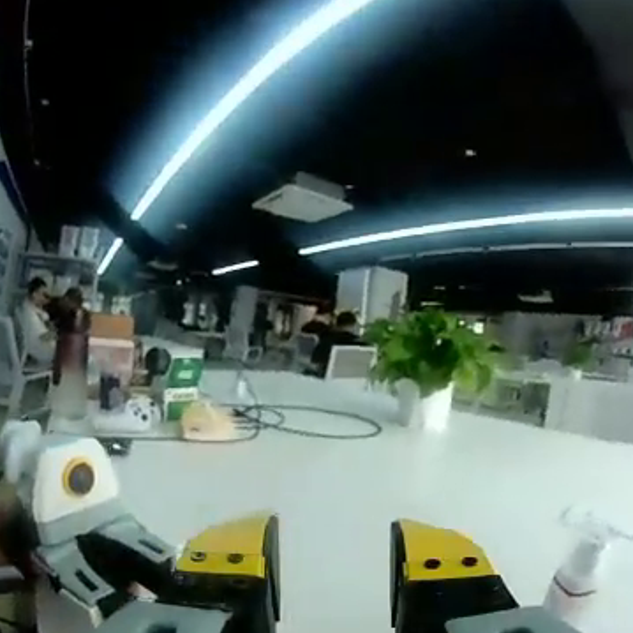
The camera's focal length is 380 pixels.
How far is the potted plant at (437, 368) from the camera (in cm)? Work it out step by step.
Physical span ≈ 27.9 cm
Endpoints: (383, 381), (491, 356)
Apparent span = sqrt((491 - 383)^2 + (381 - 356)^2) = 111 px
Distance = focal length * physical span / apparent span = 380 * 27.9 / 111 = 95.5 cm
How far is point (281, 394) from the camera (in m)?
1.31
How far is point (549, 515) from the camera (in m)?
0.44
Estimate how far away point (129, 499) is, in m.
0.37
